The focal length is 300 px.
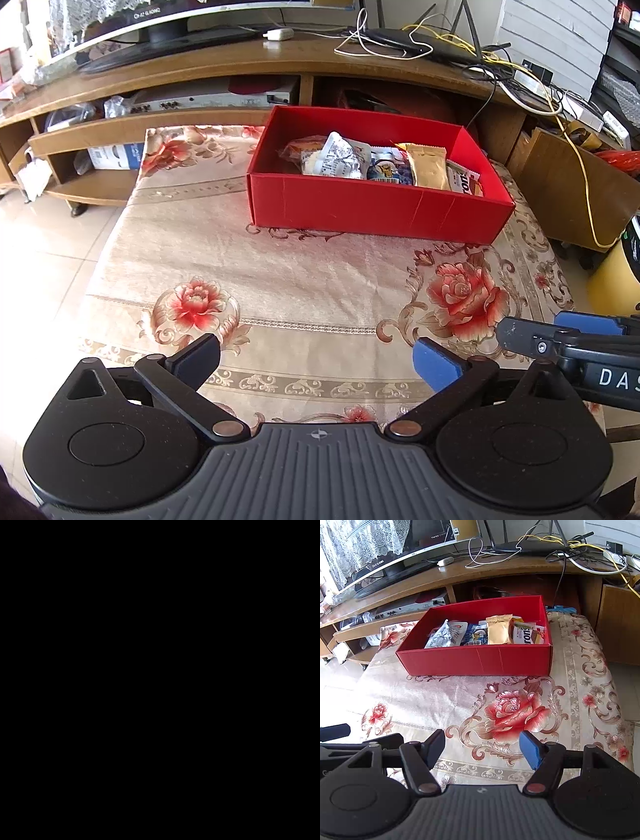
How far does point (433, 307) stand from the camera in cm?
27.0

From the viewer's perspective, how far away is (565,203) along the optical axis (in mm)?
467

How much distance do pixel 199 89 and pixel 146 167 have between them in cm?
17.0

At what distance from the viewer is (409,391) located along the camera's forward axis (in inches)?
8.66

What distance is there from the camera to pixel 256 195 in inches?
11.16

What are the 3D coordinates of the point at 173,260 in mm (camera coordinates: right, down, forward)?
(-149, -1, 281)

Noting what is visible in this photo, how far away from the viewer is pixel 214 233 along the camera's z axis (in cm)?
30.7

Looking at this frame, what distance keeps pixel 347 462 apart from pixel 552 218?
685 mm

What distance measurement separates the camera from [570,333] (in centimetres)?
10.1

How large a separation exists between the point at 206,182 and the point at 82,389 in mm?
339

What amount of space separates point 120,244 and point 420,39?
0.633 m

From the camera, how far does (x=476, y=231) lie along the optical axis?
0.307m

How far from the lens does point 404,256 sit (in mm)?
307

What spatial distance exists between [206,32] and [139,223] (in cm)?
55.2

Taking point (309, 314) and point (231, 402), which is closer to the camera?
point (231, 402)

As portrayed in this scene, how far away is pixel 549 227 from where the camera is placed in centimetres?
52.3

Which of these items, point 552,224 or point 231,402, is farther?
point 552,224

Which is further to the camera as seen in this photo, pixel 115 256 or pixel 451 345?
pixel 115 256

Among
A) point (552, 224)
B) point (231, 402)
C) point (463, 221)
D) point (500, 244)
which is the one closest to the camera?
point (231, 402)

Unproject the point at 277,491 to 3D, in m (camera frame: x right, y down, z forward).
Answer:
(-0.007, 0.041, 0.041)

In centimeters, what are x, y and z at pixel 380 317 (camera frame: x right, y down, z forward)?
(5.3, 5.1, 26.1)

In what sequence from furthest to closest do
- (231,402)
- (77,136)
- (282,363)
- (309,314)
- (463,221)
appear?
(77,136) → (463,221) → (309,314) → (282,363) → (231,402)
